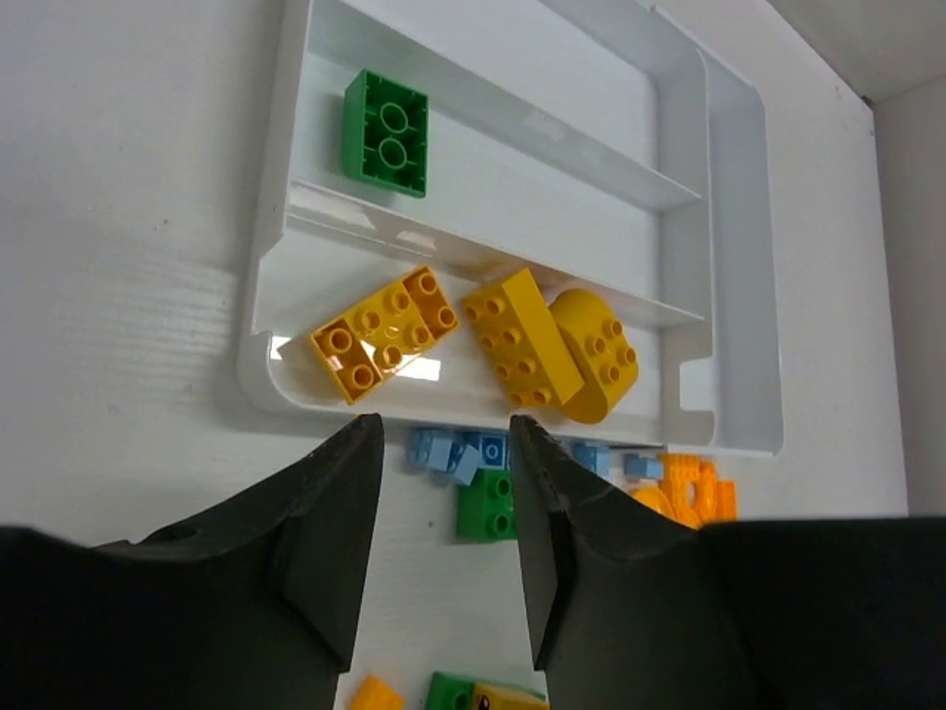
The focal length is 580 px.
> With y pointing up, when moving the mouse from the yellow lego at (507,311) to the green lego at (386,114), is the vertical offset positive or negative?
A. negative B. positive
B
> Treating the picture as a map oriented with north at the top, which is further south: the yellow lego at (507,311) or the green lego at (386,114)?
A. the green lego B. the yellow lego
B
